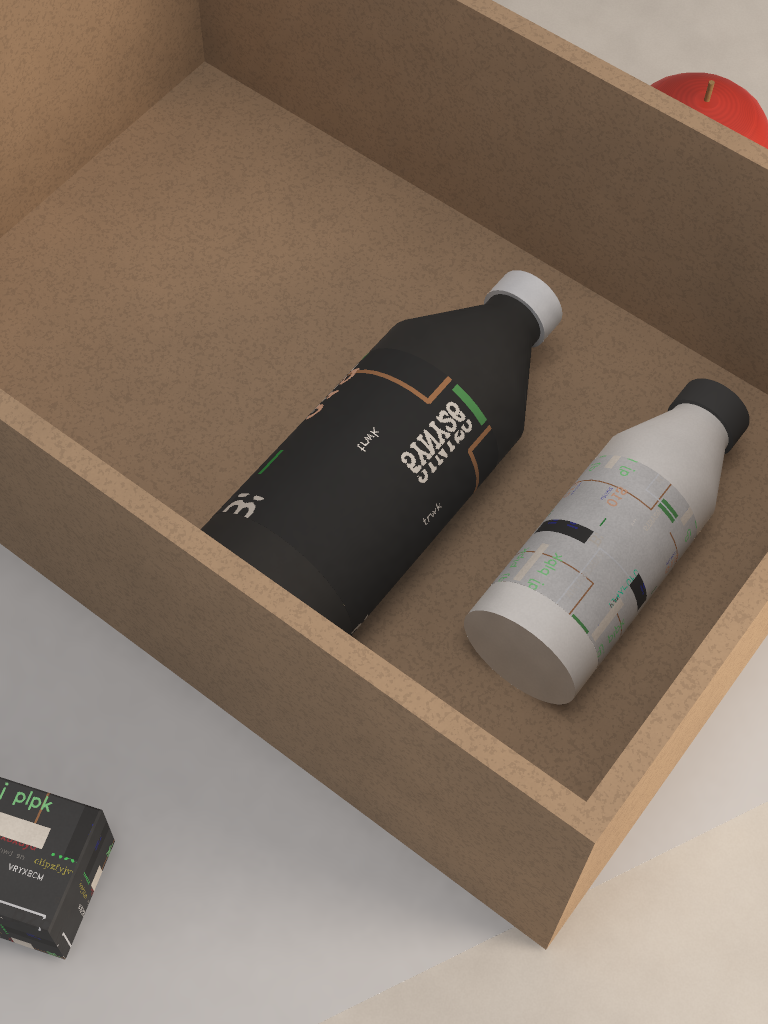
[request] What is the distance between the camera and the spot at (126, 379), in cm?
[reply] 65.5 centimetres
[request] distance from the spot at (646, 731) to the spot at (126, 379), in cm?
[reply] 29.8 centimetres
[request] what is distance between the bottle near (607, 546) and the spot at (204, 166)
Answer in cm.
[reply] 28.2 centimetres
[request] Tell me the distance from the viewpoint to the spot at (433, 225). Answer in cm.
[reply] 70.1 centimetres
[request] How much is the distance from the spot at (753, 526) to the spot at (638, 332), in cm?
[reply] 10.4 centimetres
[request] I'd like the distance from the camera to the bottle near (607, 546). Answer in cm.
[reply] 56.4 centimetres
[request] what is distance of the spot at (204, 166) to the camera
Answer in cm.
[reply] 71.5 centimetres
